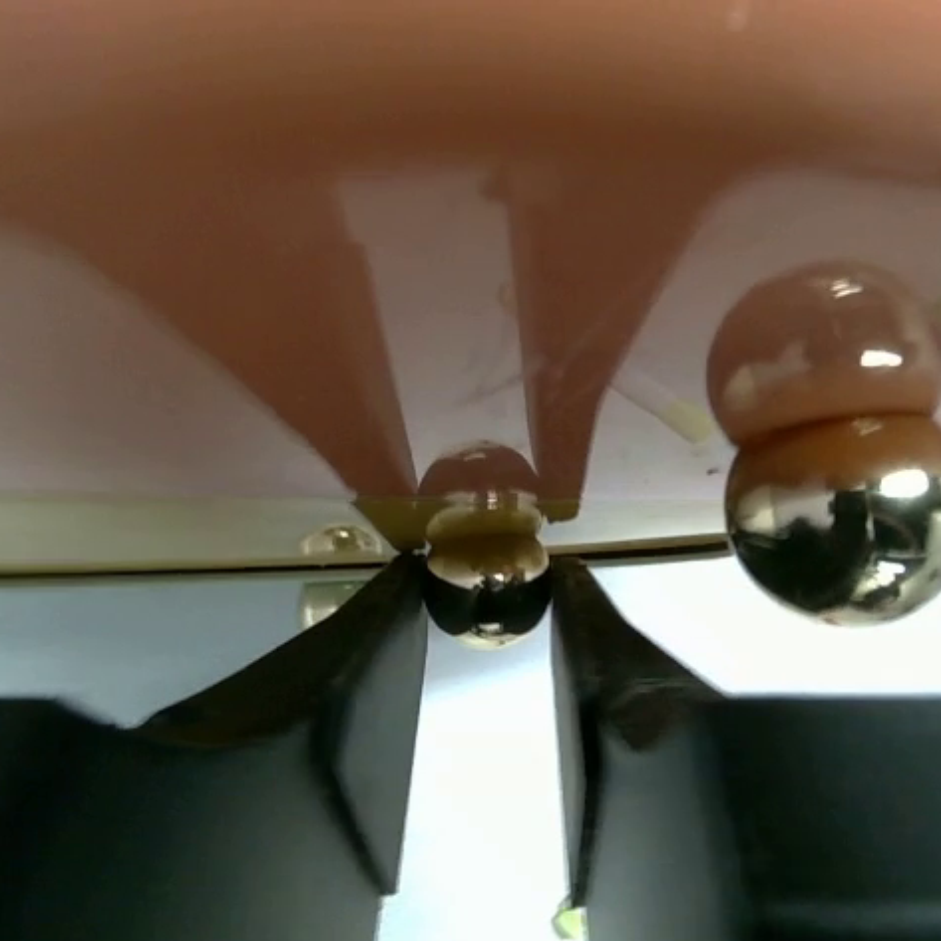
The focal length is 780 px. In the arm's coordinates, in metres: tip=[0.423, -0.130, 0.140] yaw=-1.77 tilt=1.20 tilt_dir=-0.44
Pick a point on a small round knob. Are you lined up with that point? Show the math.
Small round knob: at (484, 565)
Going straight down, the gripper lands at: (488, 572)
Gap right in the picture ≈ -0.007 m
Gap up in the picture ≈ -0.001 m
Picture right, in the arm's axes = (cos(yaw), sin(yaw)) = (cos(-1.77), sin(-1.77)) = (-0.198, -0.980)
Picture up, in the arm's axes = (-sin(yaw), cos(yaw)) = (0.980, -0.198)
Move = gap right * picture right + gap up * picture up = -0.007 * (-0.198, -0.980) + (-0.001) * (0.980, -0.198) = (0.000, 0.007) m
Target = tip + move = (0.423, -0.130) + (0.000, 0.007) = (0.423, -0.123) m
Length of the move = sqrt(0.000^2 + 0.007^2) = 0.007 m
Lined up (within 0.02 m)? 0.007 < 0.02, so yes
